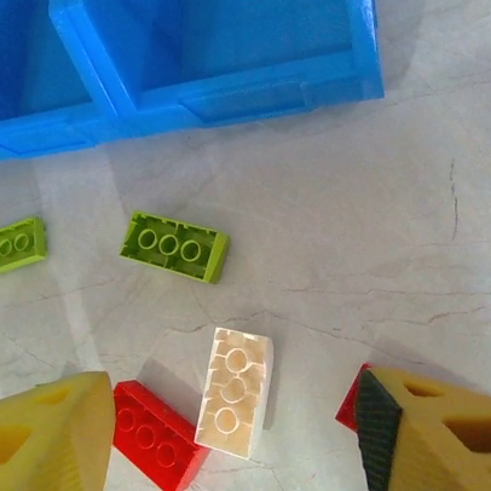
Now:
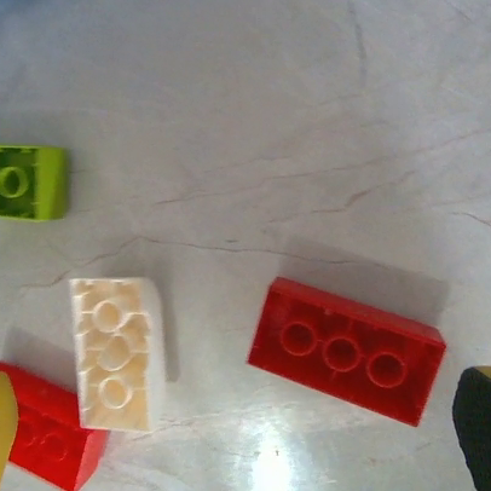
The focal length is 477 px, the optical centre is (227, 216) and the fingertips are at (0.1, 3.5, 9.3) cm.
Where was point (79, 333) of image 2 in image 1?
[210, 368]
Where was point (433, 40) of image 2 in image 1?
out of view
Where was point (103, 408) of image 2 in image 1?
[214, 430]
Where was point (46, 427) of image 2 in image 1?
[164, 437]
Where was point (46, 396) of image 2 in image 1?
[167, 414]
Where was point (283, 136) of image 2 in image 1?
[389, 261]
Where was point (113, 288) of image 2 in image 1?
[243, 341]
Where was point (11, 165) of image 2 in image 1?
[193, 239]
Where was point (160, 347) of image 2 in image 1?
[265, 397]
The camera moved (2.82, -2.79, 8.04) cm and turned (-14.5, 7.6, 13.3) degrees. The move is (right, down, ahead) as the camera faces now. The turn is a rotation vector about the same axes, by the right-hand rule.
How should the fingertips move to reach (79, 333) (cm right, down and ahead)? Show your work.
Match in image 1: (210, 368)
Lens distortion: small
Corrected for the turn = (210, 368) rotated by (14.5, -7.6, -13.3) degrees = (169, 251)
Parallax in x = 169 - 79 = 90 px
Pixels from centre = 169 - 227 = -58 px
Depth = (focal length * move right - pixels from centre * move ahead) / parallax = (477 * 2.82 - (-58) * 8.04) / 90 = (1345.14 - (-466.32)) / 90 = 1811.46 / 90 = 20.1 cm
Right of the camera = (x - centre x) * depth / focal length = (79 - 227) * 20.1 / 477 = -6.2 cm
Down from the camera = (y - centre y) * depth / focal length = (333 - 216) * 20.1 / 477 = 4.9 cm
Offset = (right, down, depth) - fingertips = (-6.2, 4.9, 20.1) - (0.1, 3.5, 9.3) = (-6.3, 1.4, 10.8) cm
Would closing now pinch that exact spot? no
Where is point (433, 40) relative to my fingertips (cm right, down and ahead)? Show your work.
Match in image 1: out of view, so can't triangulate
Depth by eye: about 17.4 cm
Right of the camera = (x - centre x) * depth / focal length = (433 - 227) * 17.4 / 477 = 7.5 cm
Down from the camera = (y - centre y) * depth / focal length = (40 - 216) * 17.4 / 477 = -6.4 cm
Offset = (right, down, depth) - fingertips = (7.5, -6.4, 17.4) - (0.1, 3.5, 9.3) = (7.4, -9.9, 8.1) cm
Would closing now pinch that exact spot? no
